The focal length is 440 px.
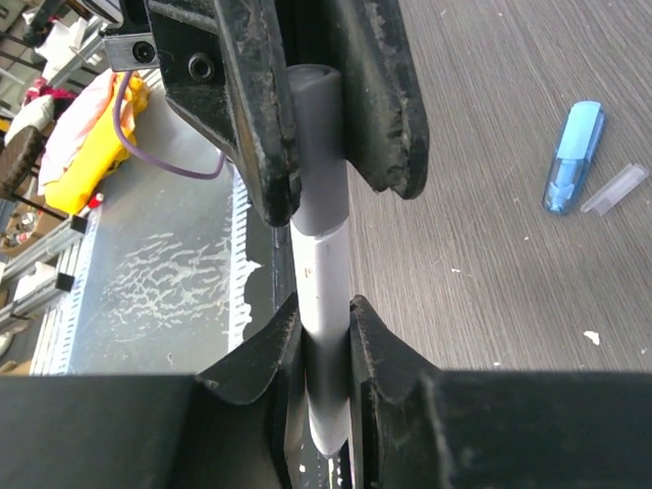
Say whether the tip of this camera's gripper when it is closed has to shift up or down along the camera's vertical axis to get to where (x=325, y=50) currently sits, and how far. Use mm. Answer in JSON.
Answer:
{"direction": "up", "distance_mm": 57}

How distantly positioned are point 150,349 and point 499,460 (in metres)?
0.572

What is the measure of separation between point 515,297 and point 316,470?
20.6cm

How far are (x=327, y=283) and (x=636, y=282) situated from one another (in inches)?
10.15

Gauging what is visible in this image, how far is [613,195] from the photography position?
292 millimetres

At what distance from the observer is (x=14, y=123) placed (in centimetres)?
286.3

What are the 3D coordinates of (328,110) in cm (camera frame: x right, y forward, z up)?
(0.0, 7.8, 2.4)

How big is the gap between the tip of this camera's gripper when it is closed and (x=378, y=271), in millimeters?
246

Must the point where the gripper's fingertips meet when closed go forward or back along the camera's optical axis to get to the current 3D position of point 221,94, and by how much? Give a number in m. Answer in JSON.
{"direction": "back", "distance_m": 0.038}

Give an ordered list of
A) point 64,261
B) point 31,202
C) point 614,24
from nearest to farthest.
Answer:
1. point 614,24
2. point 64,261
3. point 31,202

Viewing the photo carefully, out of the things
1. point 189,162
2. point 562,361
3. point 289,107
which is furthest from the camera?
point 189,162

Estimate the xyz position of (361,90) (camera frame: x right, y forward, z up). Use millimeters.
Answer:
(6, 72, 25)

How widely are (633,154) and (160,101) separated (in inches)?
30.00

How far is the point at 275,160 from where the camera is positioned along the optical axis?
2.47 inches

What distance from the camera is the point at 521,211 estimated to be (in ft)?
1.093

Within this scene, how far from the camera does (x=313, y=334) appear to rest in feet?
0.362

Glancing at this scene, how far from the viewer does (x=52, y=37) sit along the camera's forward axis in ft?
4.104

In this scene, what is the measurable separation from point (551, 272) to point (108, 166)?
0.737 m

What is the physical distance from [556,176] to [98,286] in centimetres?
65.0

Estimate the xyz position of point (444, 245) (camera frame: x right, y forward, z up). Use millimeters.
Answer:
(98, 362, 0)

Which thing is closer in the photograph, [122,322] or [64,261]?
[122,322]

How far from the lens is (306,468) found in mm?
356

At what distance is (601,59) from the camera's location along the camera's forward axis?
34.0 centimetres

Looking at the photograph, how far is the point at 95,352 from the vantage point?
617 mm

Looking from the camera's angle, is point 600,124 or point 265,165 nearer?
point 265,165

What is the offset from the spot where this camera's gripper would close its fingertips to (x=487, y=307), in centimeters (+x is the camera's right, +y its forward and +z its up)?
(11.9, 17.2, -2.6)
